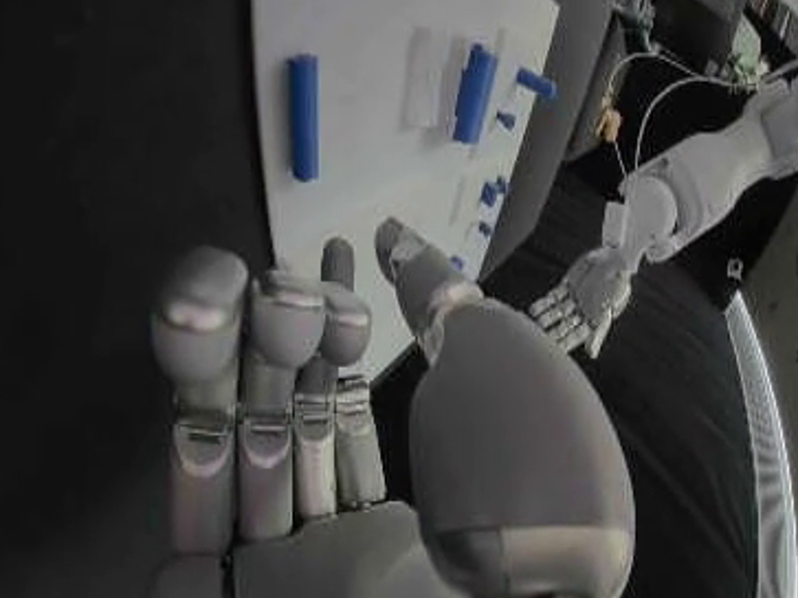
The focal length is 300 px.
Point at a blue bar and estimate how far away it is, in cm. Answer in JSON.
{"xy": [478, 82], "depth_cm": 17.7}
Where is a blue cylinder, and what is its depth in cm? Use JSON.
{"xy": [304, 67], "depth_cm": 10.7}
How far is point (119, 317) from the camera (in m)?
0.12
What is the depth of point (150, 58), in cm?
7.6
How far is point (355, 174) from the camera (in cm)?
18.5
